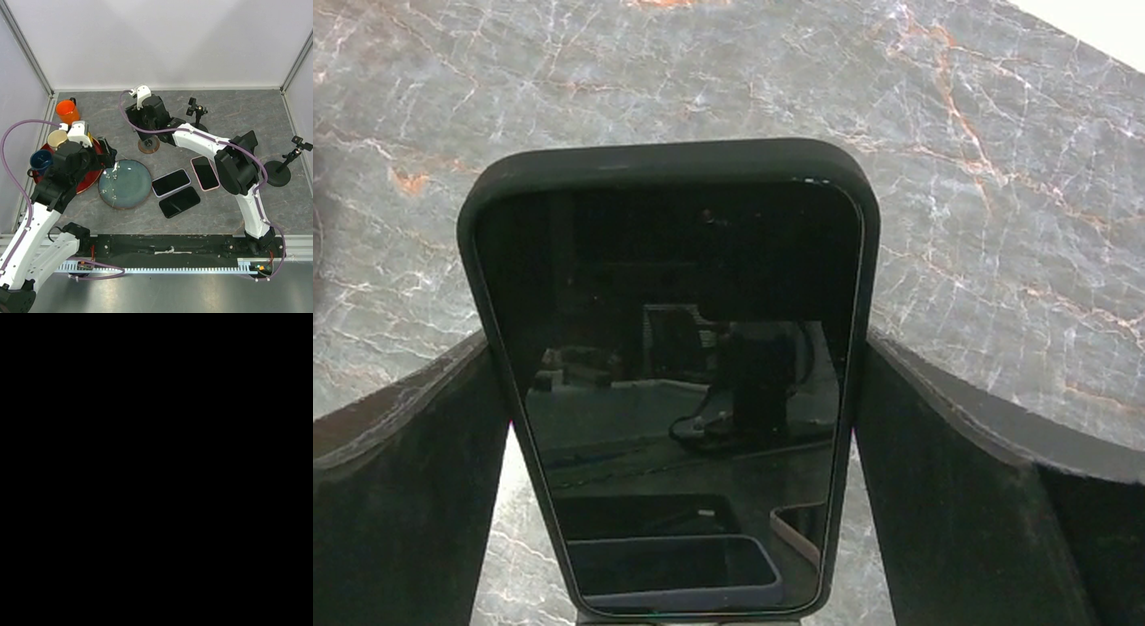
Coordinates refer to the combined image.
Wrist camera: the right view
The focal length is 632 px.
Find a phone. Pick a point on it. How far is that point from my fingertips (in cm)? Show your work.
Where the fingertips would meet: at (681, 338), depth ~ 14.9 cm
Phone: at (669, 267), depth ~ 11.3 cm
Forward = object depth - fingertip depth = 11.3 - 14.9 = -3.6 cm
Right of the fingertips ~ -0.2 cm
Down from the fingertips ~ -1.8 cm
Straight-line distance = sqrt(forward**2 + right**2 + down**2) = sqrt((-3.6)**2 + (-0.2)**2 + (-1.8)**2) = 4.0 cm
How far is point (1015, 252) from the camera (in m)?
0.299
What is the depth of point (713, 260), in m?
0.112
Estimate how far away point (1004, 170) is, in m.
0.311
